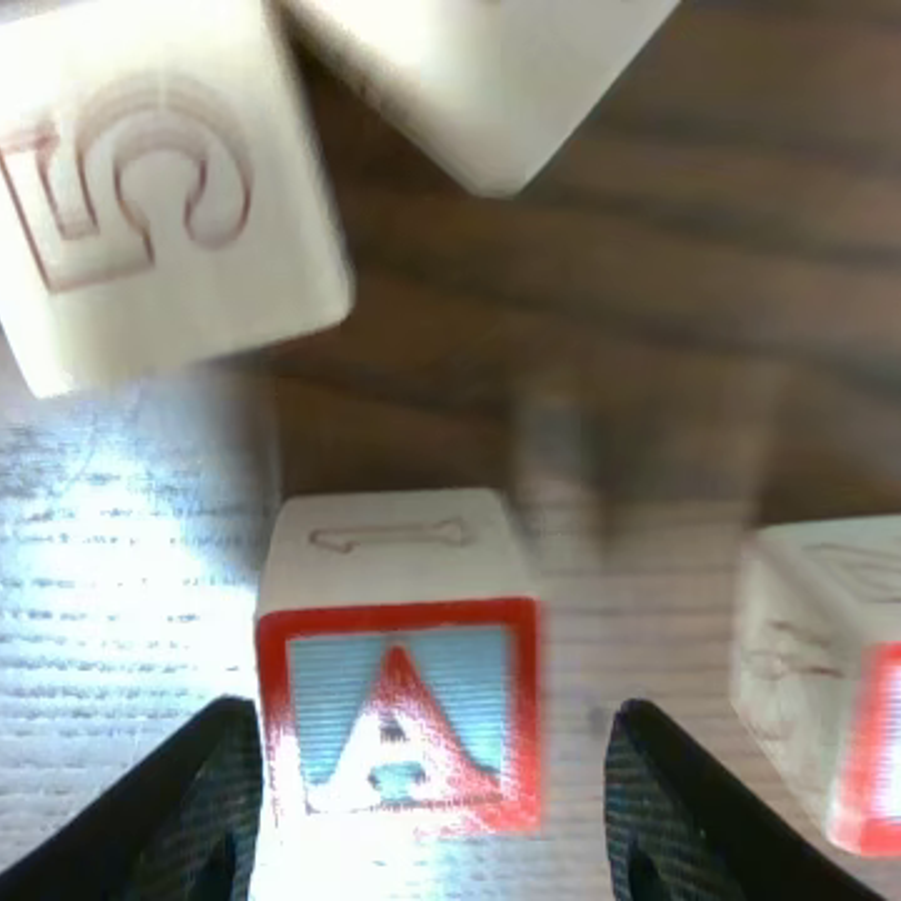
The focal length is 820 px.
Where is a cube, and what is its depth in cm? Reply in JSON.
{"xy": [396, 639], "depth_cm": 8.2}
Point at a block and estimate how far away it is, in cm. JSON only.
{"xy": [106, 108], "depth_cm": 6.4}
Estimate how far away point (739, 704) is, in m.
0.12
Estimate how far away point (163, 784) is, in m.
0.07
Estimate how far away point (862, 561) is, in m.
0.10
